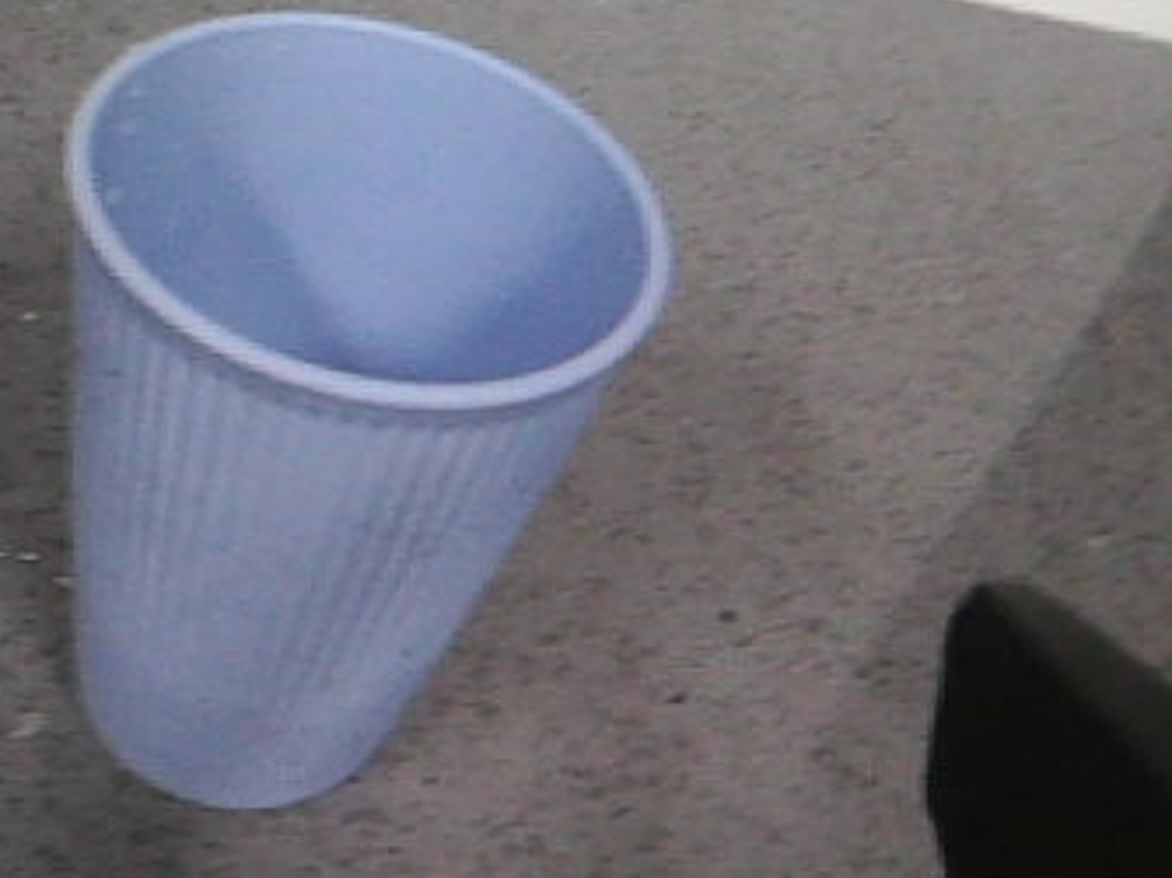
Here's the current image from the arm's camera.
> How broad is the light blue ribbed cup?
Approx. 0.071 m
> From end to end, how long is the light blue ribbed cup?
Approx. 0.114 m
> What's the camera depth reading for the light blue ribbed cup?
Approx. 0.198 m
